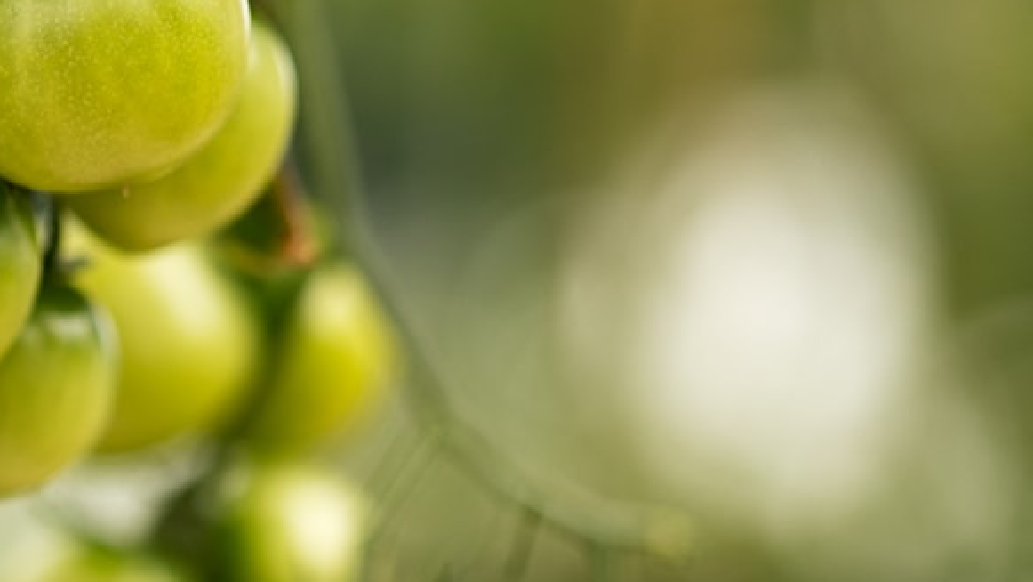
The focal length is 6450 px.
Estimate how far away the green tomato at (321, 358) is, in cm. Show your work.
Edges: (351, 264), (288, 455)
Actual size ≈ 2.5 cm
Size in pixels = sqrt((351 - 288)^2 + (455 - 264)^2) = 201 px
Depth = focal length * actual size / size in pixels = 6450 * 2.5 / 201 = 80.2 cm
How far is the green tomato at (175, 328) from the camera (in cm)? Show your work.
Edges: (164, 247), (163, 447)
Actual size ≈ 2.4 cm
Size in pixels = sqrt((164 - 163)^2 + (447 - 247)^2) = 200 px
Depth = focal length * actual size / size in pixels = 6450 * 2.4 / 200 = 77.4 cm
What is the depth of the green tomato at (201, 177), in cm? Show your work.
Edges: (97, 238), (291, 54)
Actual size ≈ 2.8 cm
Size in pixels = sqrt((291 - 97)^2 + (238 - 54)^2) = 267 px
Depth = focal length * actual size / size in pixels = 6450 * 2.8 / 267 = 67.6 cm
